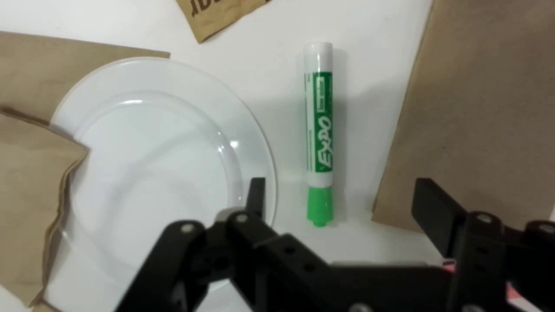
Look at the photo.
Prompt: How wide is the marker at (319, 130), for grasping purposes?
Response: about 1.7 centimetres

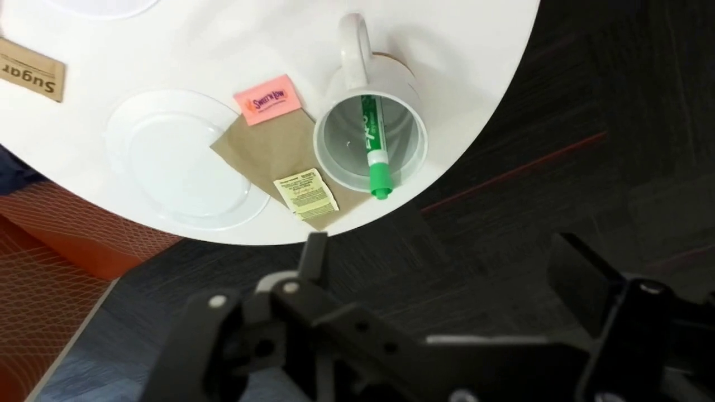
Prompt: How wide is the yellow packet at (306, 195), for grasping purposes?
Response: about 5.6 centimetres

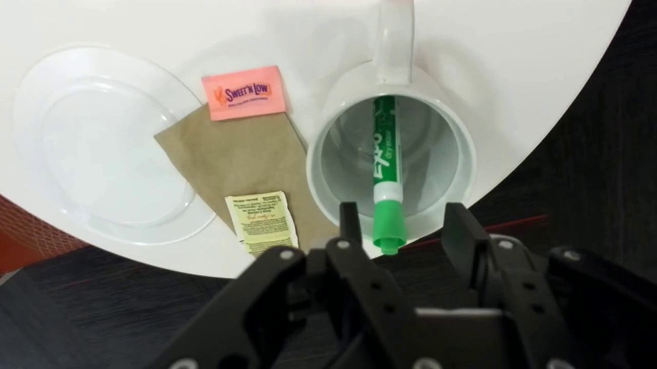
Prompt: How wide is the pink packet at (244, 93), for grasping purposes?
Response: about 3.5 centimetres

